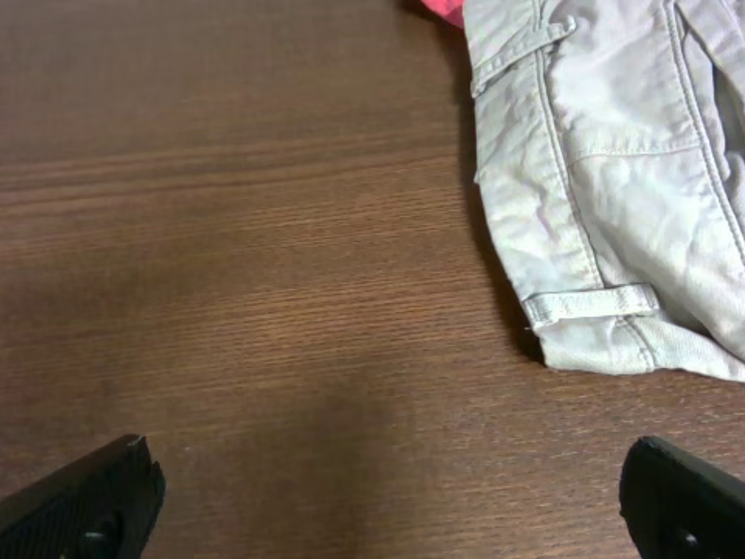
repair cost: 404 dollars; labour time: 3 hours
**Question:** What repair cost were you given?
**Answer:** 404 dollars

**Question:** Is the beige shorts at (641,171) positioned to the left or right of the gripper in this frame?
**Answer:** Looks like right.

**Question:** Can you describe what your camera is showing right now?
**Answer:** I see a dark brown wood-grain surface with a pale, whitish garment with stitched seams at the upper right, a bit of something pinkish-red at the top edge, and my two dark gripper fingers at the bottom corners.

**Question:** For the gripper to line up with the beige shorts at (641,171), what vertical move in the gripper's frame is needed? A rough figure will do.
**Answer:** 3 centimetres up.

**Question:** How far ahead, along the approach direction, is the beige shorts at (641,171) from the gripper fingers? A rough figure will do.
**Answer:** Approx. 12 centimetres.

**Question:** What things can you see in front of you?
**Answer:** A pale garment, a bit of something pinkish-red, a brown wooden surface, and my gripper fingers.

